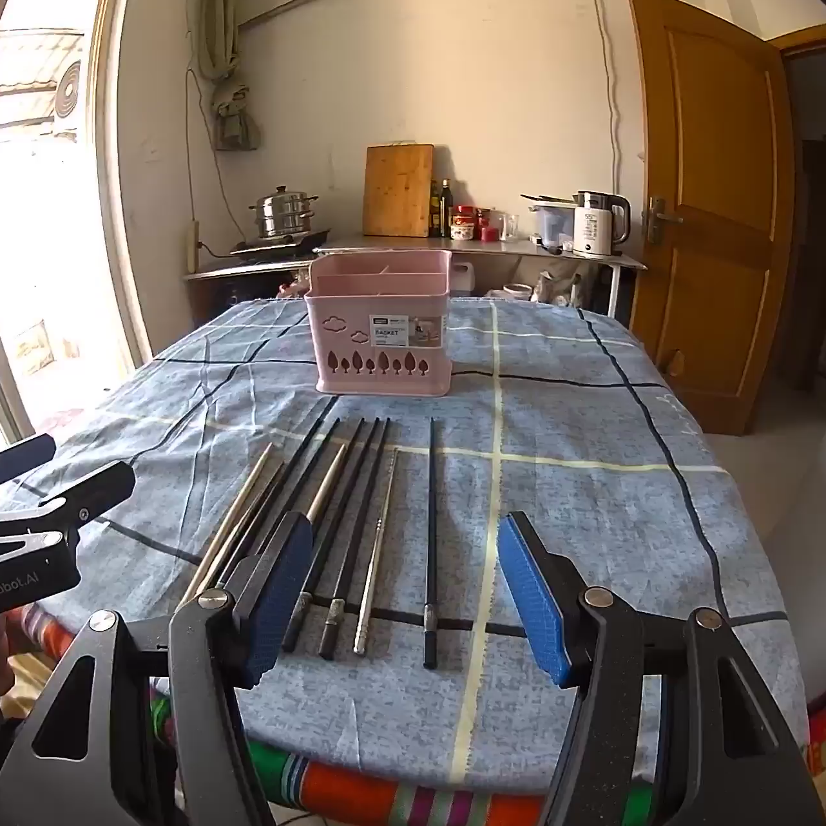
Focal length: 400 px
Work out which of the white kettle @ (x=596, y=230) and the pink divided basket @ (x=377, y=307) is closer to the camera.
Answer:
the pink divided basket
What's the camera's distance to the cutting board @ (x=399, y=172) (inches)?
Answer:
59.0 inches
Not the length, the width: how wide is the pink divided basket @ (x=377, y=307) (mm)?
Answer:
140 millimeters
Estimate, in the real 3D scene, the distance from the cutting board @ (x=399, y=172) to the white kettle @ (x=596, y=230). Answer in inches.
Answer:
35.1 inches
